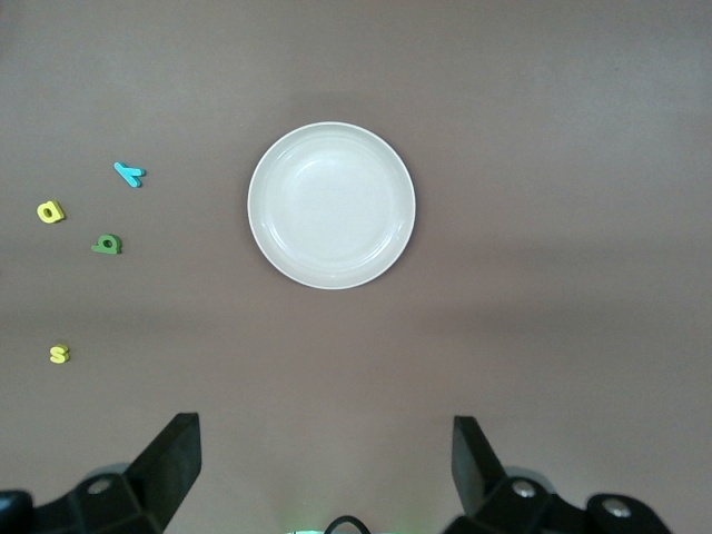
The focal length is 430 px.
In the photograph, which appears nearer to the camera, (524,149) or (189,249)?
(524,149)

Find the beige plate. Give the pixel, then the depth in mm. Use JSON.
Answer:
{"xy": [333, 206], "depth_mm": 526}

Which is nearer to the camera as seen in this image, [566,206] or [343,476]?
[566,206]

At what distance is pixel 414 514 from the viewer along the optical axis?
0.655 metres

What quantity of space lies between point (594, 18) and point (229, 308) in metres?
0.554

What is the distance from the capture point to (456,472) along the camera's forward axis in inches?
5.48

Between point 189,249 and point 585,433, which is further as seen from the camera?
point 585,433

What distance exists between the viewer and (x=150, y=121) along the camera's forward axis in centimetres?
50.7

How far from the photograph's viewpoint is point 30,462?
63.5cm

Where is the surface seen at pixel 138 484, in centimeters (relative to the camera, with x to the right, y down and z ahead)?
(-5.8, 5.7, 11.2)

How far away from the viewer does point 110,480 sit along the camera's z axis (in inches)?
4.40

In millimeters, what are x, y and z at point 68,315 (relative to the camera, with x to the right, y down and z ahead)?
(-391, 63, 574)

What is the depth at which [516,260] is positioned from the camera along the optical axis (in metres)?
0.548

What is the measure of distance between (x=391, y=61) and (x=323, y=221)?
0.657 feet

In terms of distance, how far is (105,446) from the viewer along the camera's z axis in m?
0.628

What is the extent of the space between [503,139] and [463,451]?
454 mm

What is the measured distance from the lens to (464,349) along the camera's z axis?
0.581m

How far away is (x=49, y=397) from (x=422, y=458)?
54.2cm
